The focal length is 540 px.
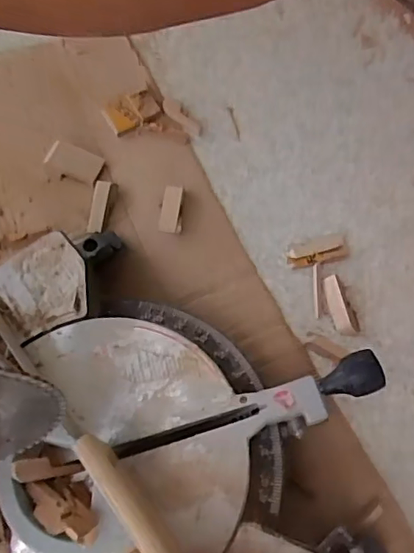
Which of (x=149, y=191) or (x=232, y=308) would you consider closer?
(x=232, y=308)

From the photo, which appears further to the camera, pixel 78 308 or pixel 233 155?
pixel 233 155

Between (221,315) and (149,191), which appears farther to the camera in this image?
(149,191)

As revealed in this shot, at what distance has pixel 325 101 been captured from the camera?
0.727 metres

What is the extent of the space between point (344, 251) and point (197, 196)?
0.191m

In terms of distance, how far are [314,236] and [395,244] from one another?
9.6 centimetres

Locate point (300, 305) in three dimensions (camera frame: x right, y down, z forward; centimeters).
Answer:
(10.6, 3.2, 61.2)

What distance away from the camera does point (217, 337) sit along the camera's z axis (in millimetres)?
544

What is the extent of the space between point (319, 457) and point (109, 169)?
0.424 m

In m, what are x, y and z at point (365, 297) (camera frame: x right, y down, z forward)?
(0.179, 0.024, 0.609)

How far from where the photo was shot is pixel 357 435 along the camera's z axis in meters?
0.541

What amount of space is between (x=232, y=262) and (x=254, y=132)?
193 mm

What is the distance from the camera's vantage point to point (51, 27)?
8.80 inches

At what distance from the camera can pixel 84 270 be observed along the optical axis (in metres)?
0.558

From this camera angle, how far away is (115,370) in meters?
0.508

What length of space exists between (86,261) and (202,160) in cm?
22.5

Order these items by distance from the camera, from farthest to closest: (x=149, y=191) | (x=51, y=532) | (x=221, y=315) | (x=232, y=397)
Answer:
(x=149, y=191) → (x=221, y=315) → (x=232, y=397) → (x=51, y=532)

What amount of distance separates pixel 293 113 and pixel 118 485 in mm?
520

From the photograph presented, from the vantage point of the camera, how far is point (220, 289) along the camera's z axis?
0.620 metres

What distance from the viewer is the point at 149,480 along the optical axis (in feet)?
1.531

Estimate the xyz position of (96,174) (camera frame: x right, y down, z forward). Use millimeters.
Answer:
(-139, -130, 694)

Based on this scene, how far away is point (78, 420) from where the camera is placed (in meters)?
0.491

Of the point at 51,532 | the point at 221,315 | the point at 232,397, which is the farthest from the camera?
the point at 221,315
